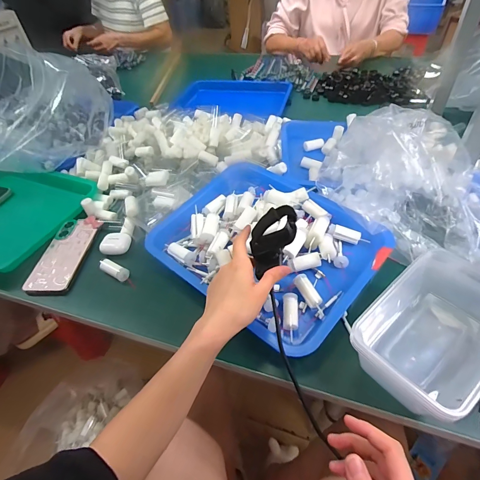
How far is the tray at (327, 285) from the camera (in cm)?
49.6
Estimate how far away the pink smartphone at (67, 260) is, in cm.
54.0
